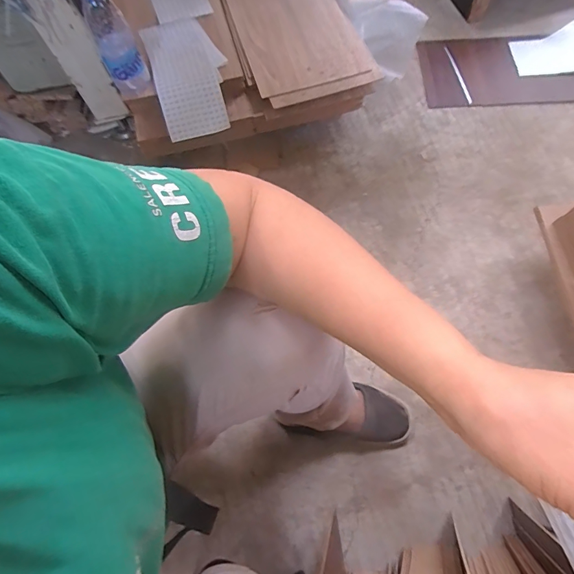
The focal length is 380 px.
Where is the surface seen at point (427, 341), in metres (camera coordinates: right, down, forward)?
(0.079, 0.030, 0.213)

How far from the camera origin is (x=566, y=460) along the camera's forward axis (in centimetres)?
15.8

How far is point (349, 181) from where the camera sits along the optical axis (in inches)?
33.96

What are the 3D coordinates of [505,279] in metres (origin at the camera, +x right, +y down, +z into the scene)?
(0.447, -0.016, 0.766)

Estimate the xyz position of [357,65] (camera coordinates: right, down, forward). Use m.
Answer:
(0.156, -0.486, 0.817)

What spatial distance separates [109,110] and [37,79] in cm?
15.5

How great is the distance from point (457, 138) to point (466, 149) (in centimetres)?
3.9

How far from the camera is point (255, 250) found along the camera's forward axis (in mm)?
267

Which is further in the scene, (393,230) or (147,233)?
(393,230)

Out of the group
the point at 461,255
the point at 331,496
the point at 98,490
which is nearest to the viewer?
the point at 98,490

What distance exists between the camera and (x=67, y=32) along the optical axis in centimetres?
70.2

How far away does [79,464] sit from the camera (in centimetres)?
19.4

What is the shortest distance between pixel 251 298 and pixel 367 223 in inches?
23.66

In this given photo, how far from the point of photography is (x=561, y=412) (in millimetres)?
166

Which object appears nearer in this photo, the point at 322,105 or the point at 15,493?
the point at 15,493

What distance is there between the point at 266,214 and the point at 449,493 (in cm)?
60.3

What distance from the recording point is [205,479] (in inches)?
25.56

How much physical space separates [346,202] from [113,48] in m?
0.57

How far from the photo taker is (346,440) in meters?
0.65

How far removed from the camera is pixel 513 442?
0.569ft

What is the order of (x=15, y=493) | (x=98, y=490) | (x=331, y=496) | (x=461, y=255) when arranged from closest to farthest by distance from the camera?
(x=15, y=493)
(x=98, y=490)
(x=331, y=496)
(x=461, y=255)

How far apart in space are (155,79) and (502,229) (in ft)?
2.65

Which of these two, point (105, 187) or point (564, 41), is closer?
point (105, 187)
